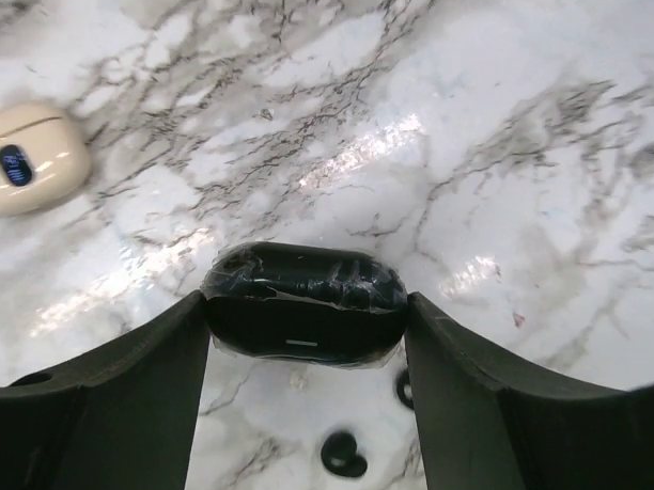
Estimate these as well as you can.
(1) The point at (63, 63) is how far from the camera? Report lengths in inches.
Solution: roughly 8.3 inches
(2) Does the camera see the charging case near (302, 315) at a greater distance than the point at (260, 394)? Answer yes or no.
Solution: no
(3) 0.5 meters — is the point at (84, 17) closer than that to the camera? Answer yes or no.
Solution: yes
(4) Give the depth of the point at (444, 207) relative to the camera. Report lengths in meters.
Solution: roughly 0.237 meters
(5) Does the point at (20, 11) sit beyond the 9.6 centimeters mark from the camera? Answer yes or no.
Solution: yes
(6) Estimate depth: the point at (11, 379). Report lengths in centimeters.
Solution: roughly 20.6 centimeters
